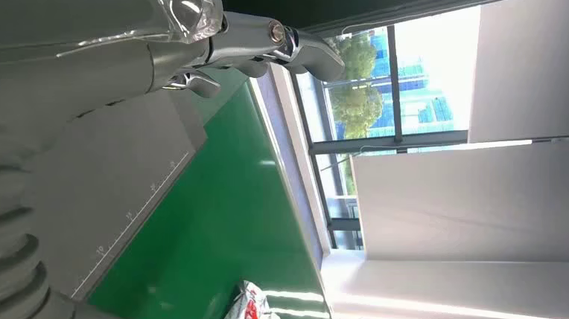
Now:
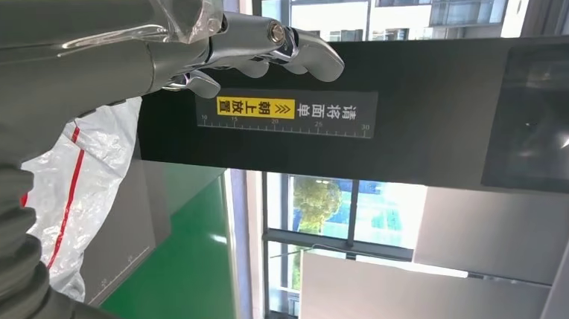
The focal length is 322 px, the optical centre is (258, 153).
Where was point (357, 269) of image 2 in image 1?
[410, 161]
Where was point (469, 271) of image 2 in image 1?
[533, 138]
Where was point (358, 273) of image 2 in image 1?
[411, 164]
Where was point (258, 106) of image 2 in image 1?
out of view
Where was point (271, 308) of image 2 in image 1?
[331, 216]
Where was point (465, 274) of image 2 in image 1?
[529, 141]
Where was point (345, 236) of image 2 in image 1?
[392, 133]
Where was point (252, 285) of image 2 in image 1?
[308, 199]
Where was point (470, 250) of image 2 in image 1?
[530, 116]
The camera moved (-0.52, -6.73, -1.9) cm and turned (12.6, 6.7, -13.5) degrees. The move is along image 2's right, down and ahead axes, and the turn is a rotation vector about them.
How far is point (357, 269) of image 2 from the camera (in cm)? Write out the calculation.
Same point in image 1: (410, 161)
Lens distortion: small
With the camera's turn undone = (410, 161) rotated by (-12.6, -6.7, 13.5) degrees = (357, 262)
Parallax in y = 262 - 269 = -7 px, too small to triangulate
Depth ≈ 259.4 cm
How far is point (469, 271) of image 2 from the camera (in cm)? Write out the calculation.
Same point in image 1: (533, 138)
Lens distortion: small
With the camera's turn undone = (533, 138) rotated by (-12.6, -6.7, 13.5) degrees = (470, 265)
Parallax in y = 265 - 271 = -6 px, too small to triangulate
Depth ≈ 231.2 cm
